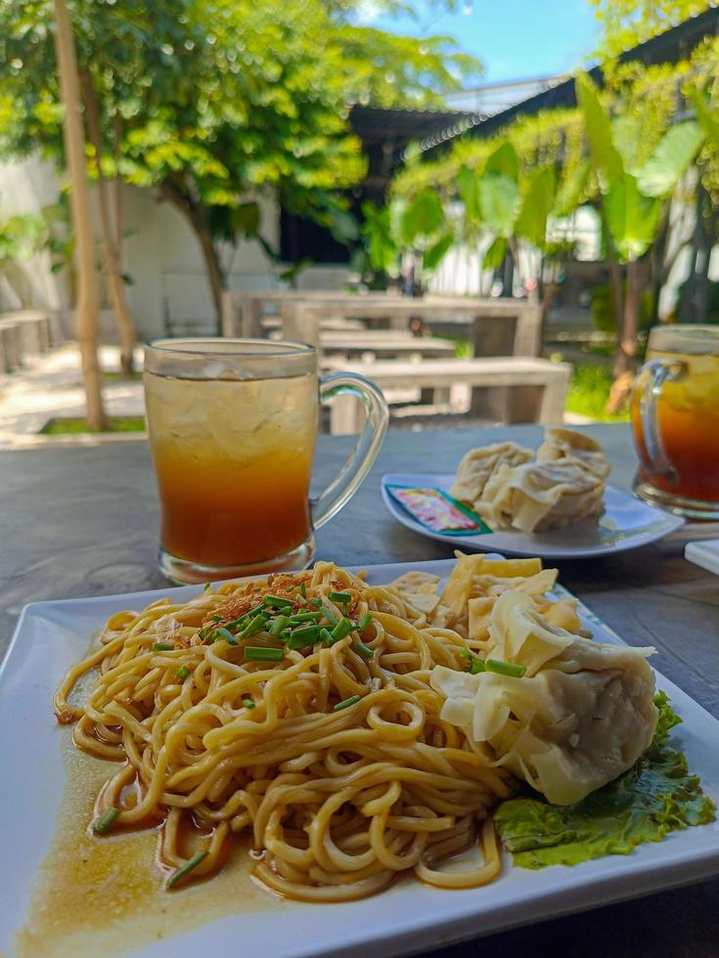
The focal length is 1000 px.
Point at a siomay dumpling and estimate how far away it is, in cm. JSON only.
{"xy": [554, 704], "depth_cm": 33.7}
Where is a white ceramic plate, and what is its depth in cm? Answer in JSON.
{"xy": [554, 543], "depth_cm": 51.6}
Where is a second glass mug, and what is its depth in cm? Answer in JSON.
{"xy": [245, 454], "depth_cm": 46.0}
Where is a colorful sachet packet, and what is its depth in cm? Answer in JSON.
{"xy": [438, 511], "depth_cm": 54.3}
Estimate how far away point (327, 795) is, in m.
0.338
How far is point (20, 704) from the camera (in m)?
0.364
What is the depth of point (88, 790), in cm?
33.6
